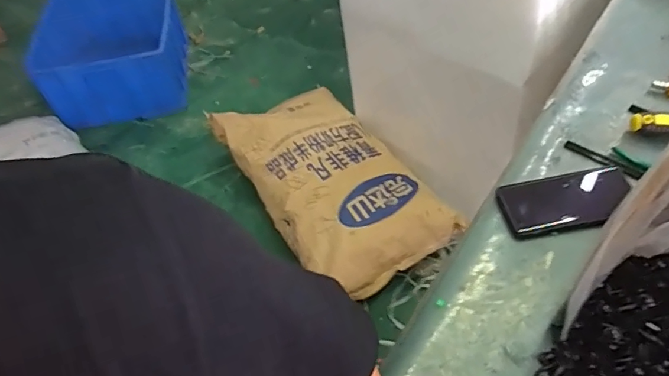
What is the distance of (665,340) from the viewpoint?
1.351 feet

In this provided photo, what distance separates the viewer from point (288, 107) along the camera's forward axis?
1.60m

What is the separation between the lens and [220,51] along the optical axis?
2.18 m

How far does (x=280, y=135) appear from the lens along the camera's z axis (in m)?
1.45

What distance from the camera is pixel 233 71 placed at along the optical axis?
2.08 meters

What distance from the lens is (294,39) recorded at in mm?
2058

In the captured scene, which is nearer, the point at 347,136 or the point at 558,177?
the point at 558,177

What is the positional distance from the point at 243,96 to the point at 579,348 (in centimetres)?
184.0

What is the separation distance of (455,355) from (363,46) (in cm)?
110.7

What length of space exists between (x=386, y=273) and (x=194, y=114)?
3.514 ft

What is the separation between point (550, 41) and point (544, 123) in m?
0.43

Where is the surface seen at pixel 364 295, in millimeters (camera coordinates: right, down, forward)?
(82, 291, 1249)

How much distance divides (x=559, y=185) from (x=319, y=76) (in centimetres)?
158.0

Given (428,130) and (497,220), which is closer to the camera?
(497,220)

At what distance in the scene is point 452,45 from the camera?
4.206 feet

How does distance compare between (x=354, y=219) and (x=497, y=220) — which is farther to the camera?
(x=354, y=219)

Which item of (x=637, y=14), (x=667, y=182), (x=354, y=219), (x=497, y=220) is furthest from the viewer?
(x=354, y=219)

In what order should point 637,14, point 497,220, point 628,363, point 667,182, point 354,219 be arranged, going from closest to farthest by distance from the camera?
point 667,182
point 628,363
point 497,220
point 637,14
point 354,219

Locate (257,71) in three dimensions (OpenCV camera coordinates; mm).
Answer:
(-343, -516, 2055)

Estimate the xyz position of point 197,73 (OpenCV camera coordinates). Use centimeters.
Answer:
(-61.3, -51.5, 207.2)

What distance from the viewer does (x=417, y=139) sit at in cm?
152.6

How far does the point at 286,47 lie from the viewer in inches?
81.11

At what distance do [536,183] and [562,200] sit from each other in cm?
3.7
